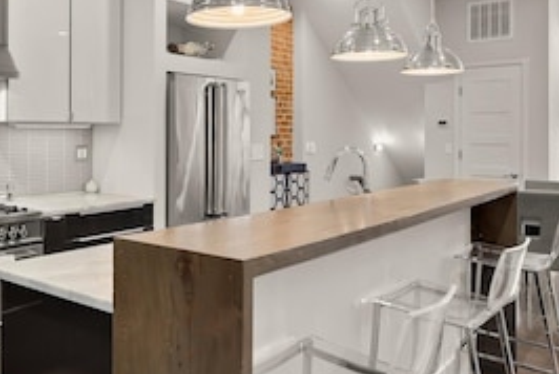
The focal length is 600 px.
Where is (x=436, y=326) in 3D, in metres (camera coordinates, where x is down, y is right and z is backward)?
(0.36, 0.39, -1.73)

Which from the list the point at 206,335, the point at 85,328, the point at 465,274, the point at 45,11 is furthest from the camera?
the point at 45,11

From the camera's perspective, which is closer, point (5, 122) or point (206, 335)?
point (206, 335)

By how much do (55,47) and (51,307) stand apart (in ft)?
7.14

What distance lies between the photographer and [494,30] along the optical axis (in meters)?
6.82

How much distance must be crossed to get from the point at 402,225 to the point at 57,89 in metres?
2.33

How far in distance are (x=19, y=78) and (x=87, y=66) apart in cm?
49

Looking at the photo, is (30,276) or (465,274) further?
(465,274)

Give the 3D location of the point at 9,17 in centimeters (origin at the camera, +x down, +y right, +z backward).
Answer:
(-95, -152, -306)

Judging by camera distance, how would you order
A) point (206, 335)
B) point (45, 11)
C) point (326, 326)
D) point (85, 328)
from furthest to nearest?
point (45, 11)
point (326, 326)
point (85, 328)
point (206, 335)

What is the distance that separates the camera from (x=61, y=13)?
3.36 metres

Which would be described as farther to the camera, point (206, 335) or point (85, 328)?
point (85, 328)

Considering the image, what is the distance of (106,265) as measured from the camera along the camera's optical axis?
6.13 ft

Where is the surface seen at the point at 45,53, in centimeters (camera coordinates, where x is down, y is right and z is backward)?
(-79, -139, -328)

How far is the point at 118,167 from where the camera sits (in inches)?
151

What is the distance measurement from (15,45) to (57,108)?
0.46m

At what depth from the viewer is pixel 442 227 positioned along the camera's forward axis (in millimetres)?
3103

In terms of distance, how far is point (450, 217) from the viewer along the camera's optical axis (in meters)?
3.26

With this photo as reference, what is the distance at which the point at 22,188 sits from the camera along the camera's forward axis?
11.6 ft

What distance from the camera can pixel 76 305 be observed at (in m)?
1.59

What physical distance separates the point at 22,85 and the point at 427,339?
8.37 ft

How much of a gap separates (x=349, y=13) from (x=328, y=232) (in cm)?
526

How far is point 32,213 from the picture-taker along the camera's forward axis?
294 cm
